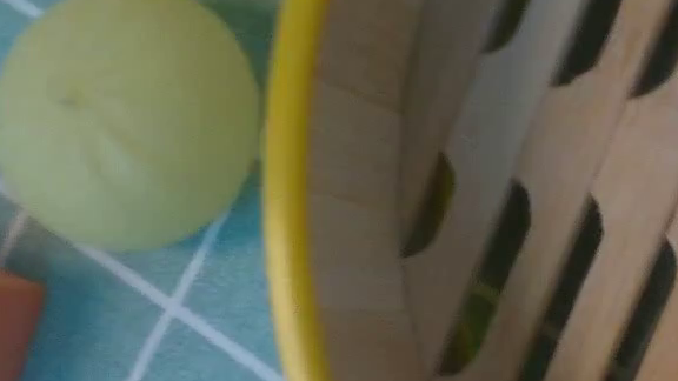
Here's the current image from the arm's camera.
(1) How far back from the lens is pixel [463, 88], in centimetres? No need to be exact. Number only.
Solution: 20
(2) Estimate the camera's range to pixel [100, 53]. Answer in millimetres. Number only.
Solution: 225
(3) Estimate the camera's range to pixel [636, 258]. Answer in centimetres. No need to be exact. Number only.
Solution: 18
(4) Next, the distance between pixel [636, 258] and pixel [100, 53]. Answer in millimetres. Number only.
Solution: 115
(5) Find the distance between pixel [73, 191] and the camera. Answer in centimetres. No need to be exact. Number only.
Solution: 23
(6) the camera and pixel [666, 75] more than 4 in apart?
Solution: Yes
